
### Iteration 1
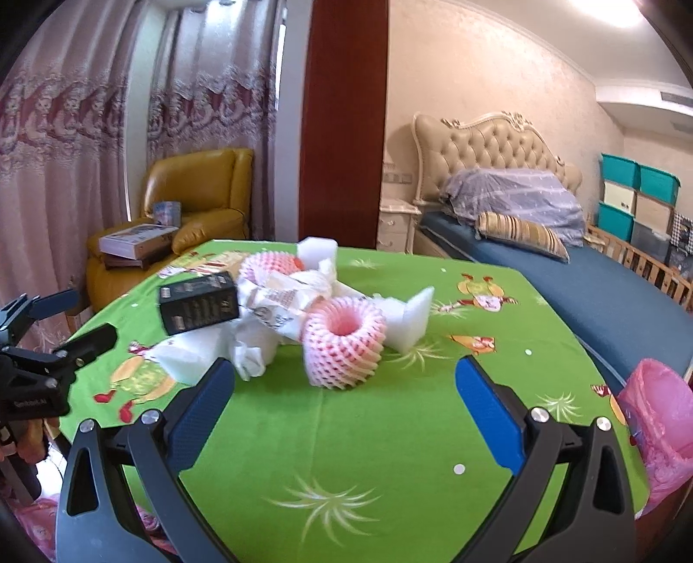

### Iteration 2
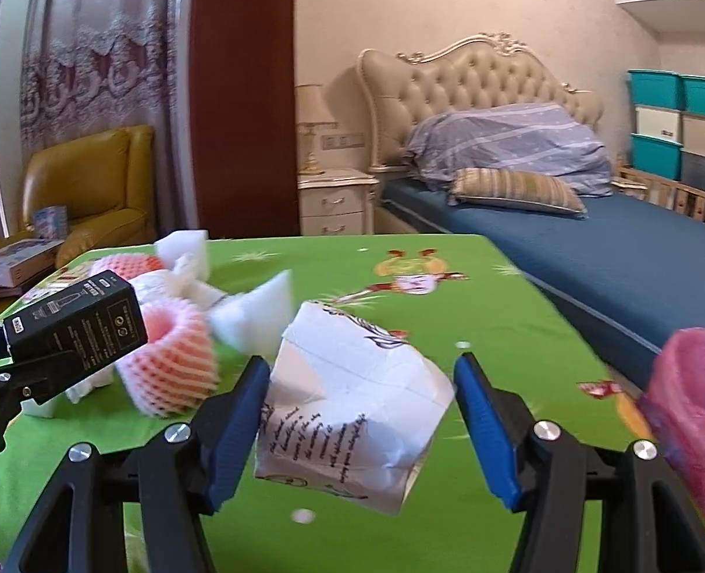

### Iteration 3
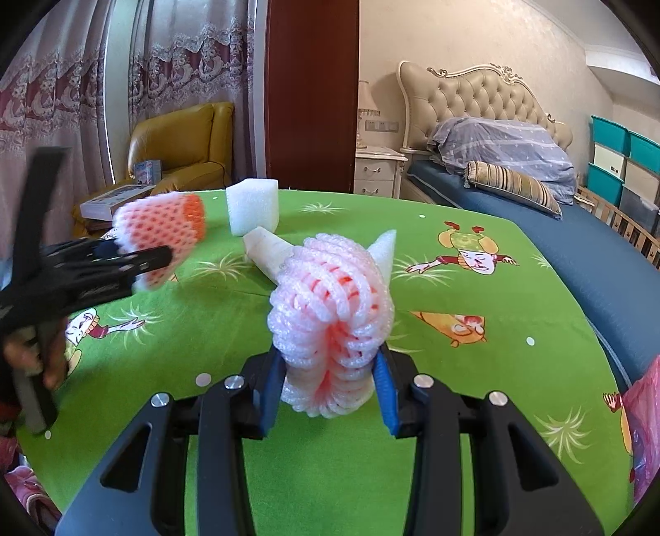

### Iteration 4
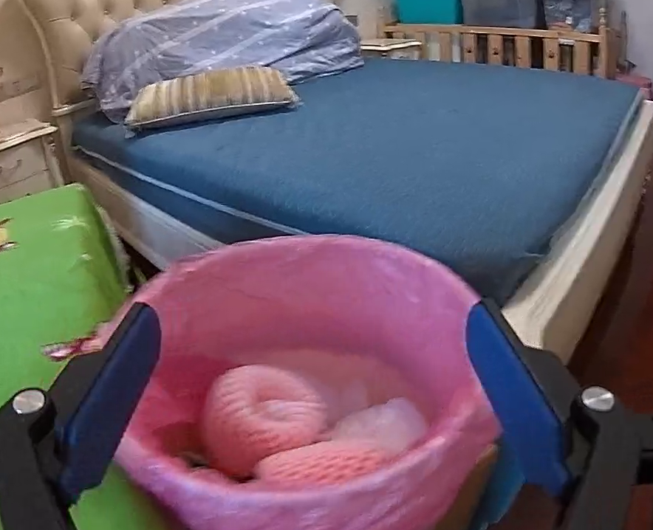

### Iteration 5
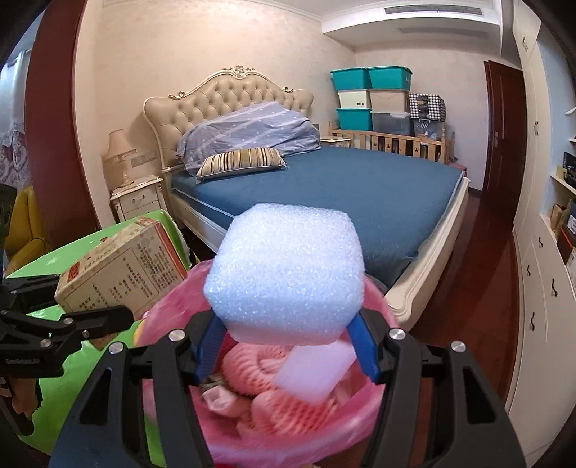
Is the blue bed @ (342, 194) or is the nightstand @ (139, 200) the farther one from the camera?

the nightstand

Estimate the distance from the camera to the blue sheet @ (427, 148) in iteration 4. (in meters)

0.97 m

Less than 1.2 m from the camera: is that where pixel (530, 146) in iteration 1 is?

no

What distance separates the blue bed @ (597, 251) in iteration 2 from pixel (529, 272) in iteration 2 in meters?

0.23 m

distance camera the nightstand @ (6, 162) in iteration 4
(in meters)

1.43 m

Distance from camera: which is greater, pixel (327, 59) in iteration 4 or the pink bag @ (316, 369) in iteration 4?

pixel (327, 59) in iteration 4

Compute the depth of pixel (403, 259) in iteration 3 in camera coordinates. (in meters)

0.29 m

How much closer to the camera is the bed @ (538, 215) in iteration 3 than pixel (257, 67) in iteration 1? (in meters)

0.46 m

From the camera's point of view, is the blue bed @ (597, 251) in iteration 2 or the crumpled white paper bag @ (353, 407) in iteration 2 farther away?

the blue bed

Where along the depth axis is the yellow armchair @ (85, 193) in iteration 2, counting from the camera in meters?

1.33 m

